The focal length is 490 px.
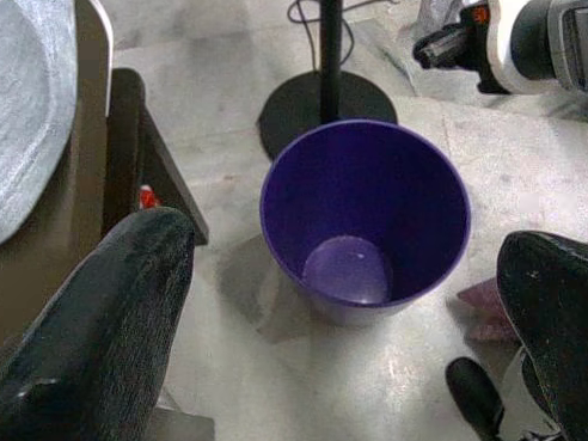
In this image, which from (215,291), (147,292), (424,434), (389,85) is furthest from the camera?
(389,85)

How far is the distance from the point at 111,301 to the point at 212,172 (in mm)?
905

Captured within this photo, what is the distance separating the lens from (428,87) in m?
1.035

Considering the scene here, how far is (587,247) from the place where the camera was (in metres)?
0.084

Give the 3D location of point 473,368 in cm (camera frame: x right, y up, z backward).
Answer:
(29.0, -23.9, -77.3)

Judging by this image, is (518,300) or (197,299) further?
(197,299)

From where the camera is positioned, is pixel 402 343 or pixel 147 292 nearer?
pixel 147 292

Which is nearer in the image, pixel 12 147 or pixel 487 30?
pixel 12 147

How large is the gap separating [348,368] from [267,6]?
0.831 m

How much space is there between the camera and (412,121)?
999 millimetres

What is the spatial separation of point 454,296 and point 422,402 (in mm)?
192

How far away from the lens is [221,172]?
955mm

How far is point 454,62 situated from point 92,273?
317mm

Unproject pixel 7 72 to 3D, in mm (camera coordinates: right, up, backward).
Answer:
(-140, 73, -241)

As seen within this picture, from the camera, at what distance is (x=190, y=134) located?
98.7cm

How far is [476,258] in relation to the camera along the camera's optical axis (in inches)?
34.79

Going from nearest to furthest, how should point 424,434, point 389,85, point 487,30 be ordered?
point 487,30 → point 424,434 → point 389,85

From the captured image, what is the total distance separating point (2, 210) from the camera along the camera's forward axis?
0.245 meters

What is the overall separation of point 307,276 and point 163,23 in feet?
2.233

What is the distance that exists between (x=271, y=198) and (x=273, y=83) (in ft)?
1.540

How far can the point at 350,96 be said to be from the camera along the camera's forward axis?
3.282 feet

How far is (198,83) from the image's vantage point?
1039 millimetres

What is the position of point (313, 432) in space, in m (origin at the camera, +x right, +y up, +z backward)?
(0.032, -0.334, -0.770)
